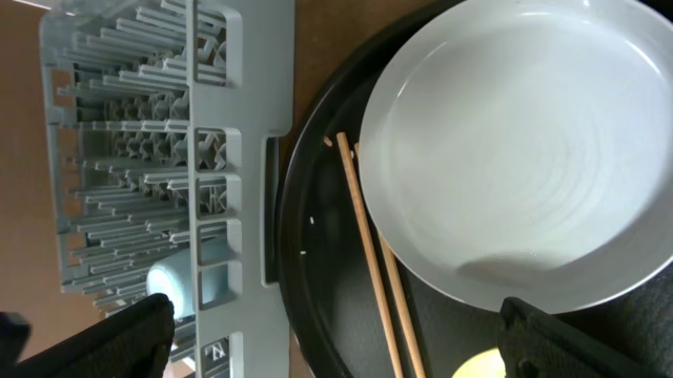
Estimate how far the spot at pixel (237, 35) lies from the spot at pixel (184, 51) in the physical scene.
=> 7.8in
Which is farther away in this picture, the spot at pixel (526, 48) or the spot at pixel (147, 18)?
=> The spot at pixel (147, 18)
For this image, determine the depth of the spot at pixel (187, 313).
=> 12.3in
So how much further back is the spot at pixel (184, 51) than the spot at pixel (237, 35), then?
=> 6.1in
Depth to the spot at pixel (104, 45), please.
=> 18.6in
